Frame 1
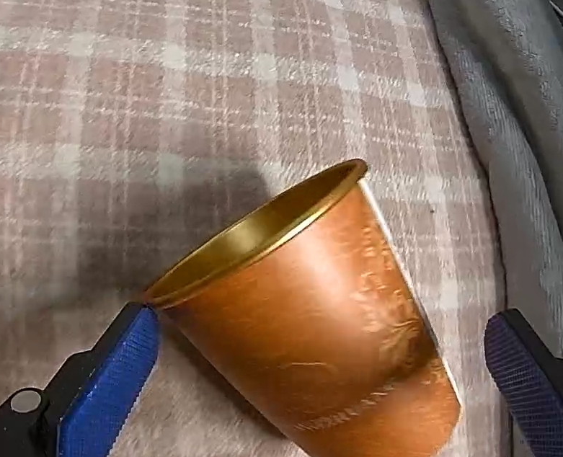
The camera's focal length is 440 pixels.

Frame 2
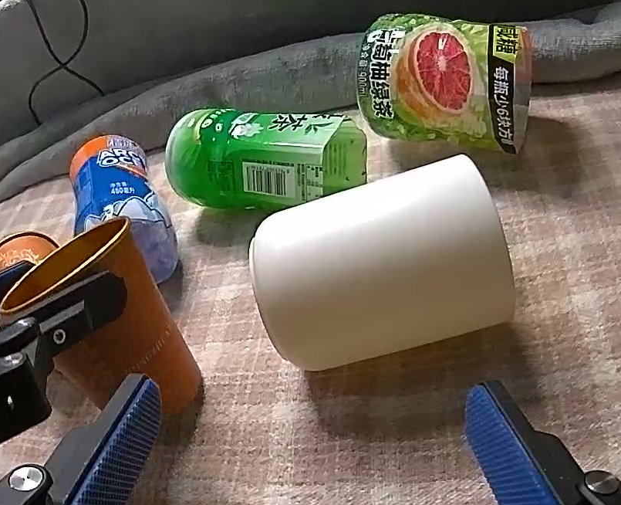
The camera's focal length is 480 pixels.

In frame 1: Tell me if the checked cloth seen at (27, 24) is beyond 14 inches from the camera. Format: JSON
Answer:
{"answer": false}
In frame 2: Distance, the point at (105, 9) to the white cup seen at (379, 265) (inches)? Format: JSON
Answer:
{"answer_in": 14.1}
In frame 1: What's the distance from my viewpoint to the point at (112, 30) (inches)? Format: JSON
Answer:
{"answer_in": 6.1}
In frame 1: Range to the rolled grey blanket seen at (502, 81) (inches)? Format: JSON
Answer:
{"answer_in": 7.3}
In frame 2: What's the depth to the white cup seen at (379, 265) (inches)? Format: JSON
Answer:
{"answer_in": 6.5}
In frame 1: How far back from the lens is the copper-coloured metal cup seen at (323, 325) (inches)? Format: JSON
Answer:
{"answer_in": 3.7}
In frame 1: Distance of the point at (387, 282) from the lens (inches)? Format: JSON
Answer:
{"answer_in": 4.0}
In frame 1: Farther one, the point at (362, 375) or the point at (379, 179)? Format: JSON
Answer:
{"answer": "point at (379, 179)"}
